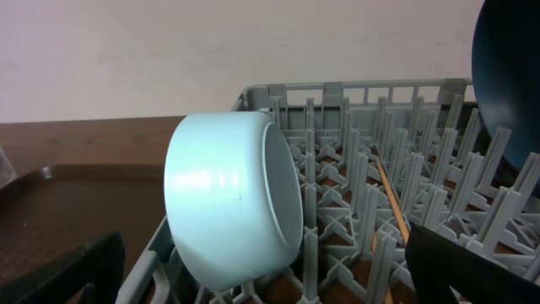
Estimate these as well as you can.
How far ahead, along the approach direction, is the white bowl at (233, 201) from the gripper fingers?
1.6in
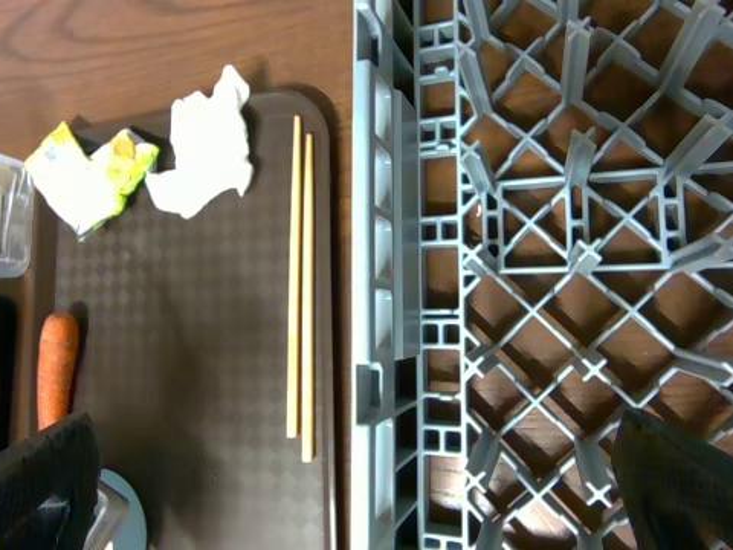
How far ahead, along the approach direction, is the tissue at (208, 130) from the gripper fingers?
12.6in
